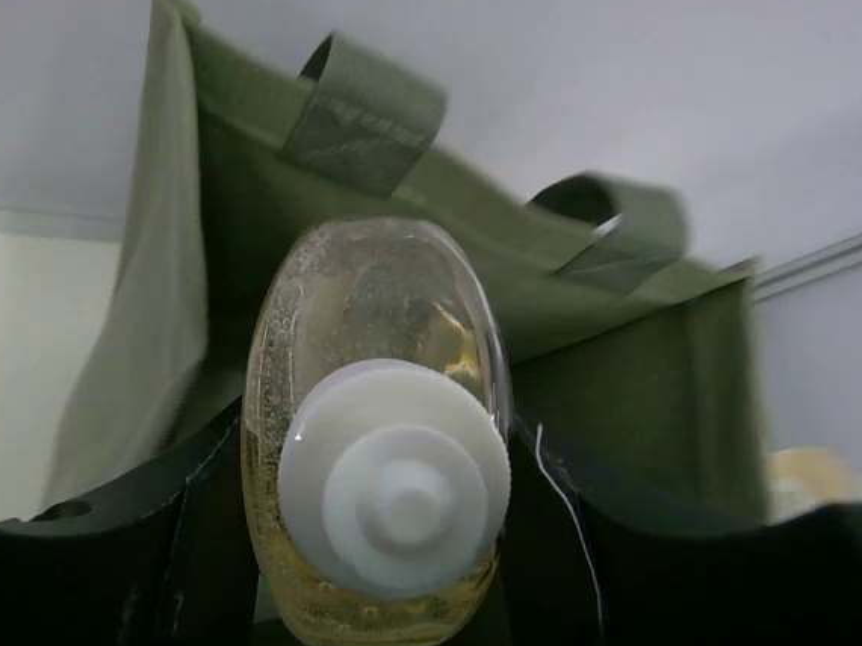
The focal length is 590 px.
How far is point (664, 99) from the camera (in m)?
0.40
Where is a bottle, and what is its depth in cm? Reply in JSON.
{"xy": [380, 398], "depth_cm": 9.2}
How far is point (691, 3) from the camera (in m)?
0.32
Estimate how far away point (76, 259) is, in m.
0.41
